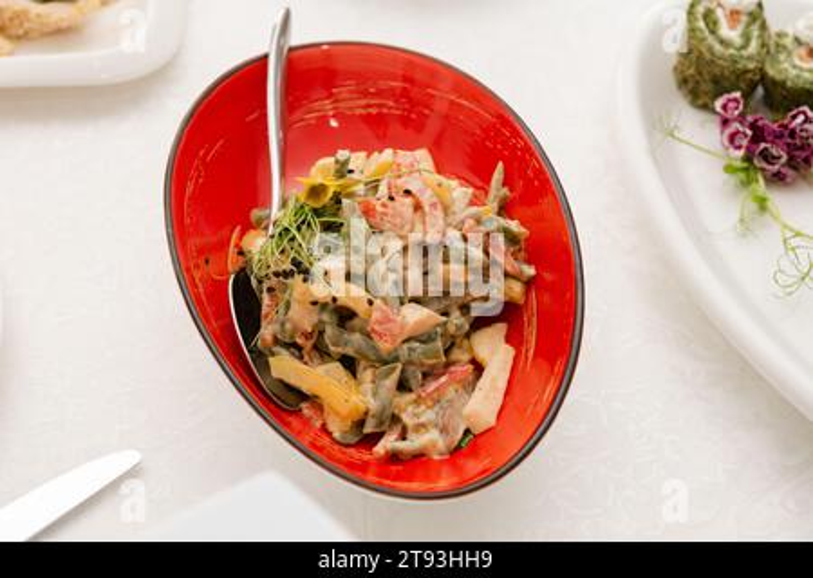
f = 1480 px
the red bowl at <376, 123> distance to camera (cm): 74.4
the metal utensil at <241, 279> depth (from camera) (cm): 67.1
measured depth of the salad in bowl at <389, 300> (cm): 64.4
sensor-to-point <687, 353> distance (cm): 70.9
viewer distance to the silver spoon handle (cm): 71.2
